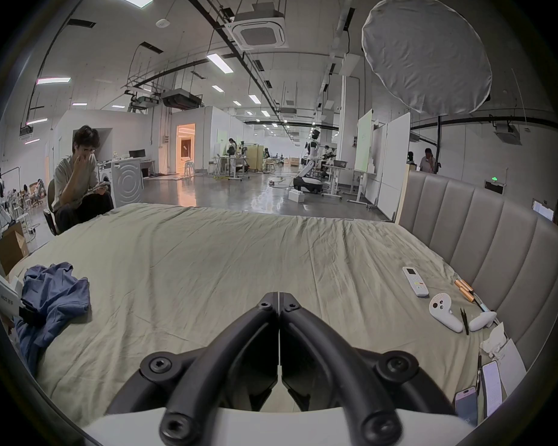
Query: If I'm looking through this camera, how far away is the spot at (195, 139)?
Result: 6.11 meters
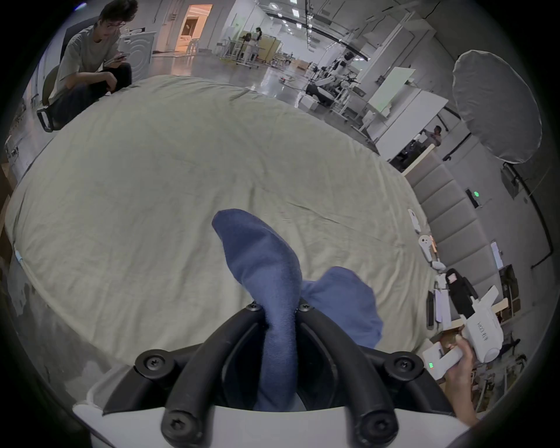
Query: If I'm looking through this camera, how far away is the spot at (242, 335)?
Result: 0.07 meters
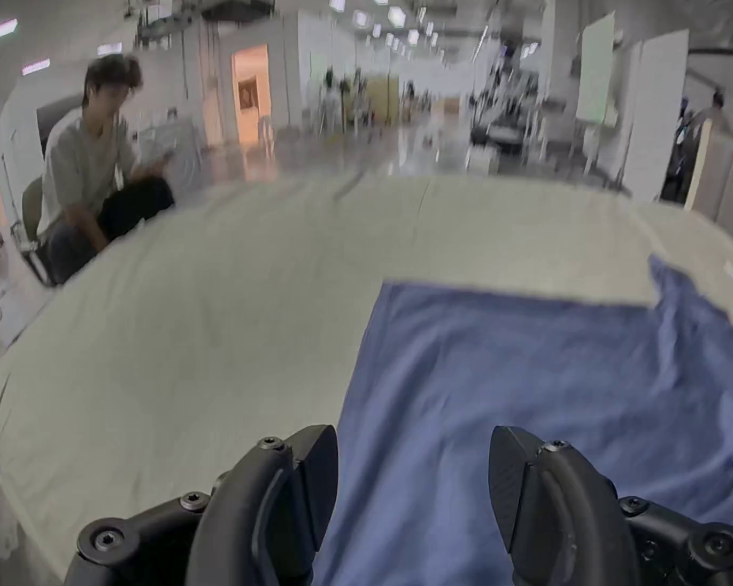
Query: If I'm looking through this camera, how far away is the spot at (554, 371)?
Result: 0.30 meters
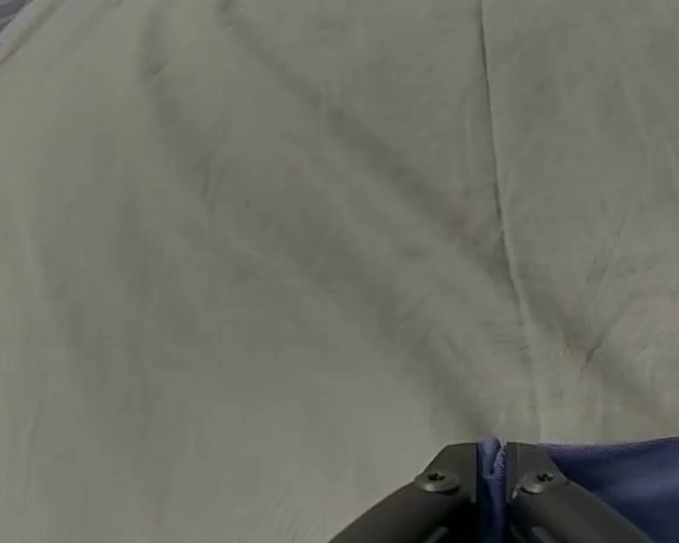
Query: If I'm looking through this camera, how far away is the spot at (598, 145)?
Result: 0.16 meters
